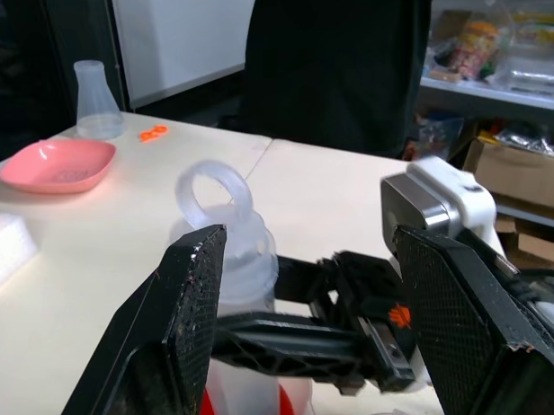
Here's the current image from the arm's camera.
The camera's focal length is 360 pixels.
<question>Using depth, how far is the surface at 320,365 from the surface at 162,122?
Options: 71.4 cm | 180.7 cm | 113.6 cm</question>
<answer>71.4 cm</answer>
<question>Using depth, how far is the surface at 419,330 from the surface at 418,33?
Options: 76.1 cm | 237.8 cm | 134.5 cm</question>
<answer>76.1 cm</answer>
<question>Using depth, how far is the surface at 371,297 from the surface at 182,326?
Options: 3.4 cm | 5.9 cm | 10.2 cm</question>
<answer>10.2 cm</answer>
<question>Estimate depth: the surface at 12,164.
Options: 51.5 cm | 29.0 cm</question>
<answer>51.5 cm</answer>
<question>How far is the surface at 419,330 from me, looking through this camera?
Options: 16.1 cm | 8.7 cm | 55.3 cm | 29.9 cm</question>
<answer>8.7 cm</answer>
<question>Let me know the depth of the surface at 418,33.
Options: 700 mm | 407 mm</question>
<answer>700 mm</answer>
